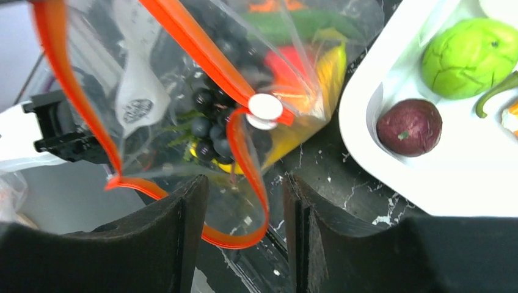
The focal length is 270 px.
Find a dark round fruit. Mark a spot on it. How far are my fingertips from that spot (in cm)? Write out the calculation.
Where the fingertips would meet: at (244, 179), depth ≈ 14.9 cm
Dark round fruit: at (200, 123), depth ≈ 19.0 cm
Forward = object depth − fingertip depth = 19.0 − 14.9 = 4.1 cm
Right of the fingertips ≈ -3.4 cm
Down from the fingertips ≈ -3.6 cm
Straight-line distance = √(forward² + right² + down²) = √(4.1² + (-3.4)² + (-3.6)²) = 6.4 cm
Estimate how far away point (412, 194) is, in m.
0.157
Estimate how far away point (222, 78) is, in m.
0.115
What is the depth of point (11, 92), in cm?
54.0
